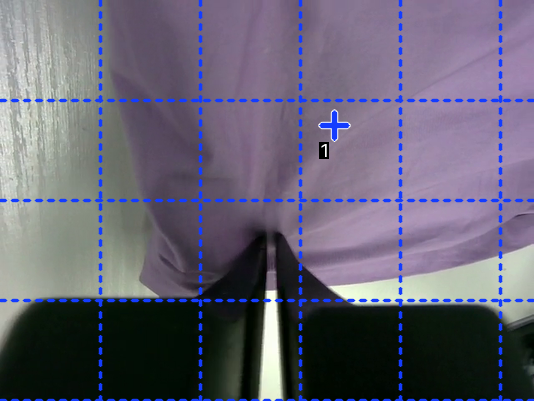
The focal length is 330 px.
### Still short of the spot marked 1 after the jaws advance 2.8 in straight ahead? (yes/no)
No

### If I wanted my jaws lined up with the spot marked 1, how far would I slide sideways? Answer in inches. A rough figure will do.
1 right

